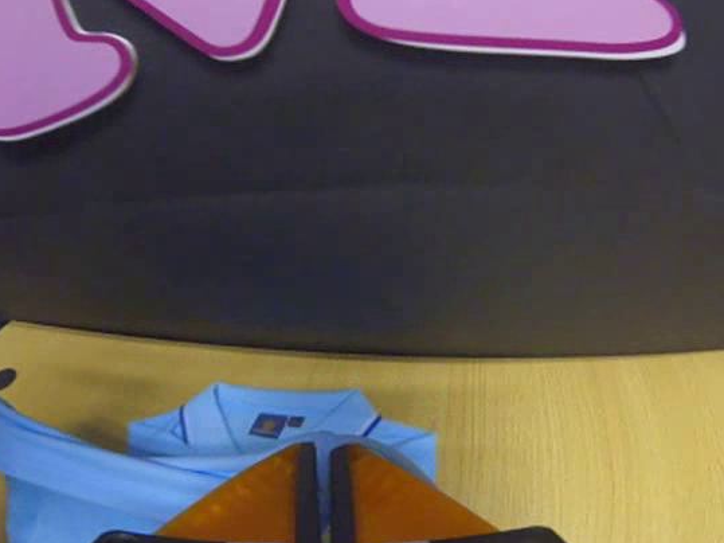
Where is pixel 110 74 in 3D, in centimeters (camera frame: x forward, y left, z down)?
(16.3, 12.0, -11.1)

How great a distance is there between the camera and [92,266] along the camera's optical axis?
316 millimetres

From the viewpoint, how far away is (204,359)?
433mm

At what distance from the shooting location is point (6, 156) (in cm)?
20.9

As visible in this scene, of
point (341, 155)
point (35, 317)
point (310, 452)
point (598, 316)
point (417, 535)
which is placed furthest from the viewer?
point (35, 317)

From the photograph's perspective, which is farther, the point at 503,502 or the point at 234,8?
the point at 503,502

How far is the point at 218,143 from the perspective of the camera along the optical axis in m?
0.203

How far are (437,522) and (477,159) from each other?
17.7 centimetres

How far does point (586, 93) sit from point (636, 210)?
0.092 meters

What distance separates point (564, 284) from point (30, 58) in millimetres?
366

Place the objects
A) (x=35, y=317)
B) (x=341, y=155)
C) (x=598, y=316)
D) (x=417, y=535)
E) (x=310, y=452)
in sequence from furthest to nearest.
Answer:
(x=35, y=317)
(x=598, y=316)
(x=341, y=155)
(x=310, y=452)
(x=417, y=535)

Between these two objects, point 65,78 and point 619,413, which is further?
point 619,413

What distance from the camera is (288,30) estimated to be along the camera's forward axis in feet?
0.494

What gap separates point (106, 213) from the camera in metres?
0.254

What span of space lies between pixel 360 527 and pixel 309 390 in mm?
303

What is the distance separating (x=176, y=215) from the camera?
0.828 feet

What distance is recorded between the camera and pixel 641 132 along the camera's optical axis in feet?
0.562

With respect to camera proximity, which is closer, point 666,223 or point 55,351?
point 666,223

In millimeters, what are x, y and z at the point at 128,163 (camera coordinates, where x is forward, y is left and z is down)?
(216, 135, -73)

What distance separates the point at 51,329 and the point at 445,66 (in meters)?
0.625

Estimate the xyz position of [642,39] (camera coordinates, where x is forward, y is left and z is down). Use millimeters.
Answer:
(131, -127, -114)

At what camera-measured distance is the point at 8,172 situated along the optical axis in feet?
0.730

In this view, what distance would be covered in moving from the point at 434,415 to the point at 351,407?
7.2cm
